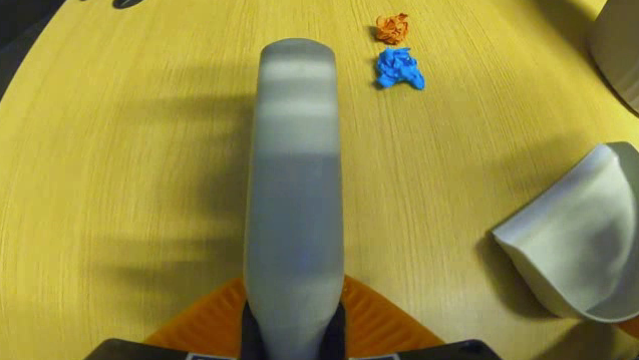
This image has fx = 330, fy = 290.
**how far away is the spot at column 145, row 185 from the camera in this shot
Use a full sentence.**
The distance from the camera to the spot at column 145, row 185 is 8.8 inches.

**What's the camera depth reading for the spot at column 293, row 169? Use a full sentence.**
The distance between the lens and the spot at column 293, row 169 is 4.7 inches.

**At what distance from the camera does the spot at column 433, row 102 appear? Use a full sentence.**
The depth of the spot at column 433, row 102 is 10.4 inches.

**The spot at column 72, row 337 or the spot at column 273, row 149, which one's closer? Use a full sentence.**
Comparing the spot at column 273, row 149 with the spot at column 72, row 337, the nearer to the camera is the spot at column 273, row 149.

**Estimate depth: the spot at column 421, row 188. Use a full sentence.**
From where the picture was taken, the spot at column 421, row 188 is about 9.3 inches away.

